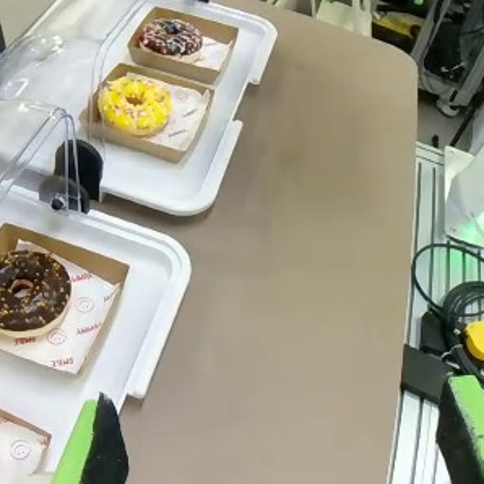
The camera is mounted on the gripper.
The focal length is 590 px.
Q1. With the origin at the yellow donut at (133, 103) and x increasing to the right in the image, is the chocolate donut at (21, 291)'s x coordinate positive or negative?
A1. negative

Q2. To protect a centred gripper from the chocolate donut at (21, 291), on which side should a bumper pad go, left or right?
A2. left

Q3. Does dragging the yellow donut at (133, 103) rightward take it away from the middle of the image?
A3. no

